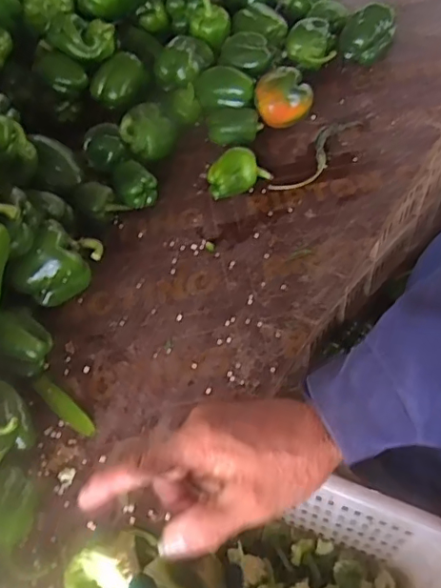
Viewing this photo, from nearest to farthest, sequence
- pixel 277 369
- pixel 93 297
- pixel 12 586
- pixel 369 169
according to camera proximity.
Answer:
pixel 12 586 < pixel 277 369 < pixel 93 297 < pixel 369 169

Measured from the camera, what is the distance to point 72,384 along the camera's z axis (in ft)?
1.799

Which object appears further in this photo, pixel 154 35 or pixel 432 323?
pixel 154 35

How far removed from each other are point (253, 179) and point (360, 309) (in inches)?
16.07

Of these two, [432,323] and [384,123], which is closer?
[432,323]

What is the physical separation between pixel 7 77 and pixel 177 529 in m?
0.746

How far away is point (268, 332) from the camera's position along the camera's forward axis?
0.554m

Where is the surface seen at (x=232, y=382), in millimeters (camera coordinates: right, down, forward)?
(12, 87, 524)

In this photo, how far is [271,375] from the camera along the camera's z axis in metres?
0.522

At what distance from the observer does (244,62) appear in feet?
2.536

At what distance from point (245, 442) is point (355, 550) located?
1.600ft

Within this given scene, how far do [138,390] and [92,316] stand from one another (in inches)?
4.21

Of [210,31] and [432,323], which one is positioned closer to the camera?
[432,323]

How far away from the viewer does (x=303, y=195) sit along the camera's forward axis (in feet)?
2.165

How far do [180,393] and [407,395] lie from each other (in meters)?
0.270

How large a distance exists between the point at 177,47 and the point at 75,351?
0.488 metres

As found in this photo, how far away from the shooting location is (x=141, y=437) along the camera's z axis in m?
0.506

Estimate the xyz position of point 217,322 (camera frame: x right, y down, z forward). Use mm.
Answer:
(-3, 30, 567)

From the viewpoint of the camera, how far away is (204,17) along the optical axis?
0.831 m

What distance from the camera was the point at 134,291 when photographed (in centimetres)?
60.5

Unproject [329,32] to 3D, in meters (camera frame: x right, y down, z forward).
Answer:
(0.166, -0.398, 0.822)

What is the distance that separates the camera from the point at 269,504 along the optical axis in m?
0.305

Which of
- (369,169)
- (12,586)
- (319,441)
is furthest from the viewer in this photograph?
(369,169)
